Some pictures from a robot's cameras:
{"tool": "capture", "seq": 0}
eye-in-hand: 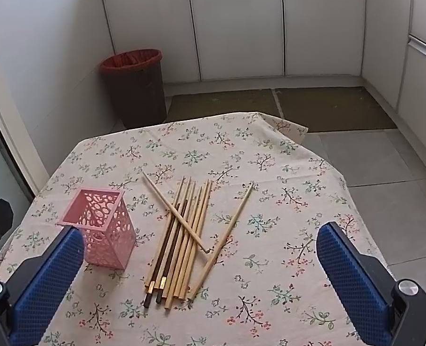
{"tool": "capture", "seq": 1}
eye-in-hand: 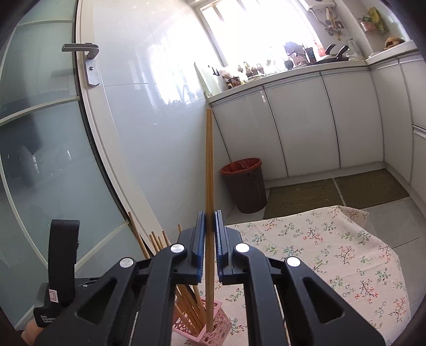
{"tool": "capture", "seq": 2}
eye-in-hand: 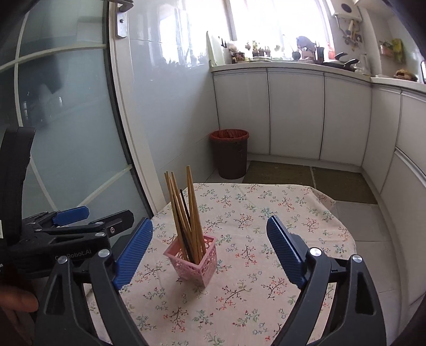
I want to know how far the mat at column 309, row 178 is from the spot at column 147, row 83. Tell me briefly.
About 1124 mm, straight-line.
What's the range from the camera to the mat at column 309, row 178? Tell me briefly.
Estimated at 1005 mm.
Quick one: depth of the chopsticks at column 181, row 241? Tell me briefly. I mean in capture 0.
Estimated at 441 mm.
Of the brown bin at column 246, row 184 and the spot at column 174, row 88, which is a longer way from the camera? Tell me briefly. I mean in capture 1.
I think the brown bin at column 246, row 184.
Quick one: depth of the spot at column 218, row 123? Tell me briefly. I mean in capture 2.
I'd say 1233 mm.
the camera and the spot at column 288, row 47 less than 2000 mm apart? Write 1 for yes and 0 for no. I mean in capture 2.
1
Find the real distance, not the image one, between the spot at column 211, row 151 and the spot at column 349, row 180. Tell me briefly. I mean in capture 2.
1081 mm or so.
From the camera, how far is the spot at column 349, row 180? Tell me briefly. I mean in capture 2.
Roughly 884 mm from the viewpoint.
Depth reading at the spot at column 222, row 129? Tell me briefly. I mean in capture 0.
Estimated at 651 mm.
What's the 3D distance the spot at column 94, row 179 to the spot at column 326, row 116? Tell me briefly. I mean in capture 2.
My estimate is 1272 mm.
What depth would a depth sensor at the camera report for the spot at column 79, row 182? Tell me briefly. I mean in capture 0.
Around 577 mm.
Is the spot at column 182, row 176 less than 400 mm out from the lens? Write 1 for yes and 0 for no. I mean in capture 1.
0
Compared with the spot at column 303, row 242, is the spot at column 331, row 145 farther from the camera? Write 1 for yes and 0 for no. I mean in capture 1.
1
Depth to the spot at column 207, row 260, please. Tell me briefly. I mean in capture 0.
About 413 mm from the camera.
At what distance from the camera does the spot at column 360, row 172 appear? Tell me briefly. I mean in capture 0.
It's about 878 mm away.
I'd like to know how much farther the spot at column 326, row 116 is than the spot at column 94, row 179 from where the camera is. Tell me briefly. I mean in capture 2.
The spot at column 326, row 116 is 526 mm farther back.
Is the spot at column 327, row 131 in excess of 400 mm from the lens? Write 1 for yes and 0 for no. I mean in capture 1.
1
